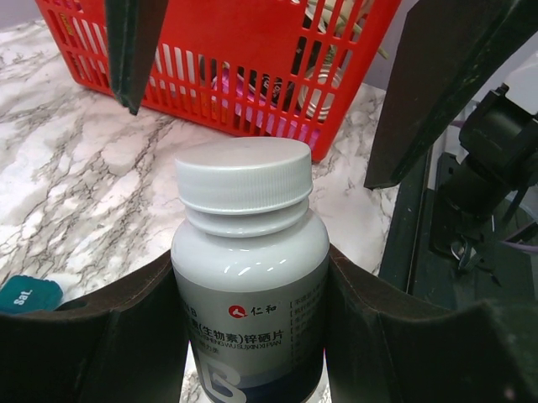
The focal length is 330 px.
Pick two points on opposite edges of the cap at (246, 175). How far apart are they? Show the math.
Real size ≈ 3.5 cm
Edge pixels: (177, 179), (310, 172)
Size in the image = sqrt((310 - 177)^2 + (179 - 172)^2) = 133 px
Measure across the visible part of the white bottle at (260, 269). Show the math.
Real size ≈ 4.5 cm
Edge pixels: (175, 269), (326, 269)
Size in the image = 326 - 175 = 151 px
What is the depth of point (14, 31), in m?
0.56
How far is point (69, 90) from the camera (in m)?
0.47
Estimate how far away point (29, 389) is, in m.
0.05
